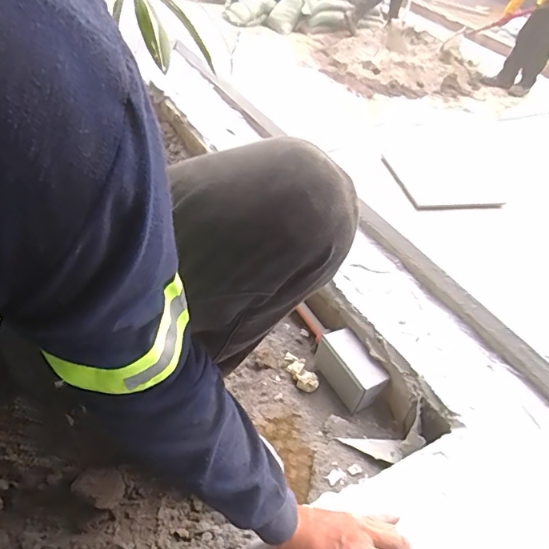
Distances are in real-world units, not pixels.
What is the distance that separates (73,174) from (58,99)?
0.022 metres

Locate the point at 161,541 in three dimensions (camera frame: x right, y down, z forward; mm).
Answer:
(-142, 337, 557)

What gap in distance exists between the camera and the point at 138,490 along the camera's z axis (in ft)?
2.004

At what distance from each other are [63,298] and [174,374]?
0.159m

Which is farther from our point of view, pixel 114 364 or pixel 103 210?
pixel 114 364

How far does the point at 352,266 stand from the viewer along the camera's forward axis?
2.878 ft

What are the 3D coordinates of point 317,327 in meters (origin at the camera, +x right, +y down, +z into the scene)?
(0.078, 0.100, 0.875)

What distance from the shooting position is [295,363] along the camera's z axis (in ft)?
2.668

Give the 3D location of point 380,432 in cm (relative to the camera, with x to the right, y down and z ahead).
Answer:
(16.8, 25.3, 74.5)

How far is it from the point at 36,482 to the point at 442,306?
0.688m

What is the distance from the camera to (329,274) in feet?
1.245

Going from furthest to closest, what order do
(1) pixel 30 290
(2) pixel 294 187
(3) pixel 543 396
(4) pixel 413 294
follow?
(4) pixel 413 294 > (3) pixel 543 396 > (2) pixel 294 187 > (1) pixel 30 290

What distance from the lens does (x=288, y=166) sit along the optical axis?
0.332 m

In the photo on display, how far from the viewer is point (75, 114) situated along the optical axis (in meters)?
0.145

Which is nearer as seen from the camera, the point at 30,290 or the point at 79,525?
the point at 30,290

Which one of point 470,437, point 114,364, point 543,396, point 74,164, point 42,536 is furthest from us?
point 543,396

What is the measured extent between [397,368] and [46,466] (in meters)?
0.529

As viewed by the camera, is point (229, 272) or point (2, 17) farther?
point (229, 272)

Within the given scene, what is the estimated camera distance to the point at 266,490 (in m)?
0.422

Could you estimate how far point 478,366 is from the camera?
29.26 inches

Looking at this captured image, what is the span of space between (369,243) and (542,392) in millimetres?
388

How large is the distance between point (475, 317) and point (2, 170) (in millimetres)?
779

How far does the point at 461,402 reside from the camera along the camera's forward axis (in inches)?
26.77
